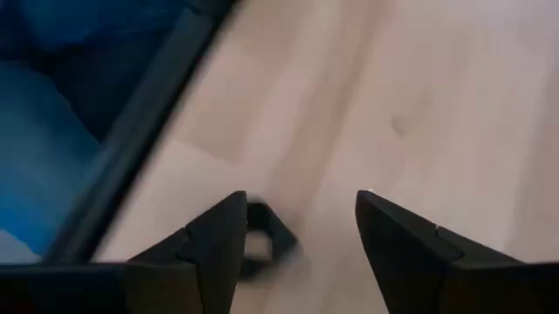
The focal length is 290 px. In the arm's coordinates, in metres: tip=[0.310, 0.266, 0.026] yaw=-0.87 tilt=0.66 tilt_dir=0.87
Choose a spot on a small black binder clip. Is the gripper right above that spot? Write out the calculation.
Small black binder clip: pixel (260, 237)
Spot straight below the gripper: (309, 214)
Offset right in the picture ≈ -0.024 m
Offset up in the picture ≈ -0.011 m
Picture right, in the arm's axes = (cos(yaw), sin(yaw)) = (cos(-0.87), sin(-0.87)) = (0.645, -0.764)
Picture up, in the arm's axes = (-sin(yaw), cos(yaw)) = (0.764, 0.645)
Move = offset right · picture right + offset up · picture up = -0.024 · (0.645, -0.764) + (-0.011) · (0.764, 0.645) = (-0.024, 0.011) m
Target = tip + move = (0.310, 0.266) + (-0.024, 0.011) = (0.286, 0.277) m
Length of the move = √((-0.024)² + 0.011²) = 0.026 m
Lined up (within 0.02 m)? 0.026 ≥ 0.02, so no
